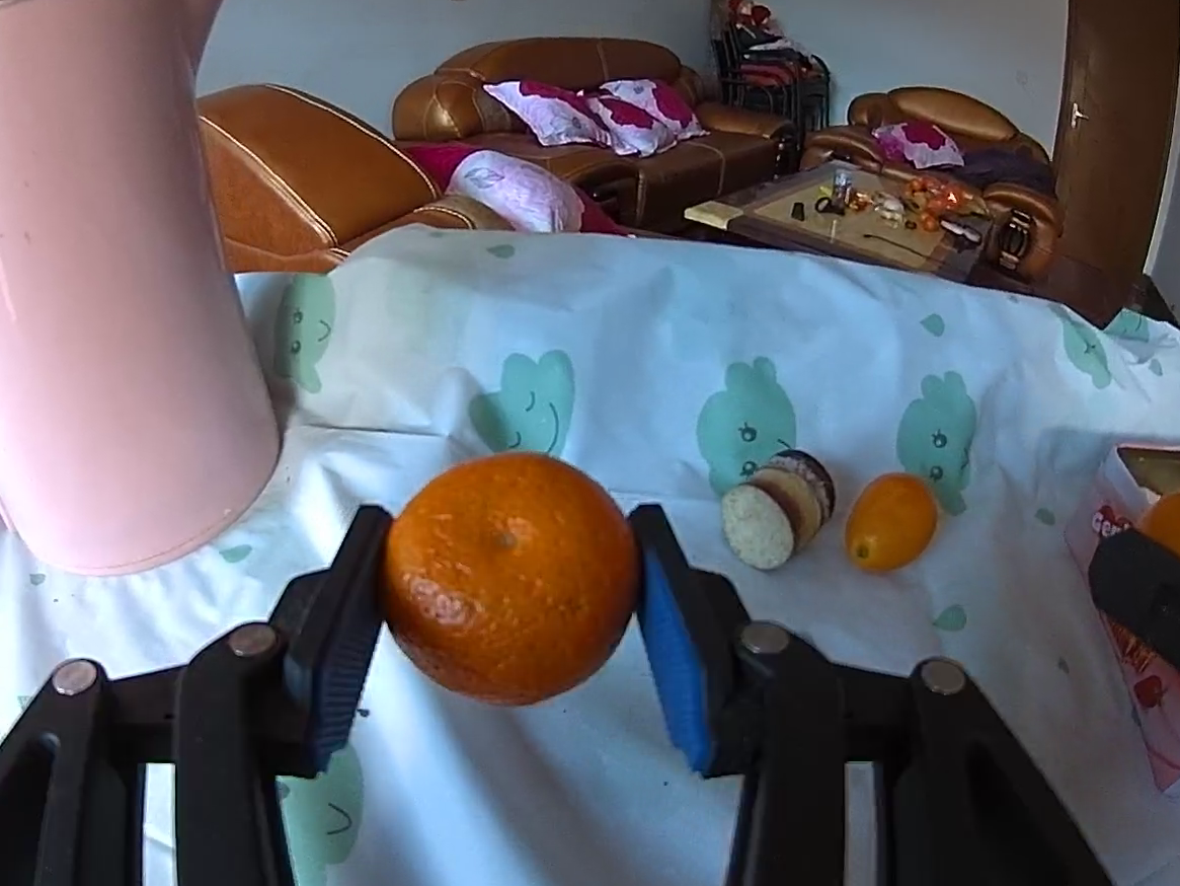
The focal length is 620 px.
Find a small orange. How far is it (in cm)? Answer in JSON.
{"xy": [513, 565], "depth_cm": 9.3}
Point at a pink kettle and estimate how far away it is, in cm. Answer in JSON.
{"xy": [22, 112], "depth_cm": 12.4}
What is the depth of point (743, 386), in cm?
24.8
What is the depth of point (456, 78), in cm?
236.4
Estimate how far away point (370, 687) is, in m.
0.157
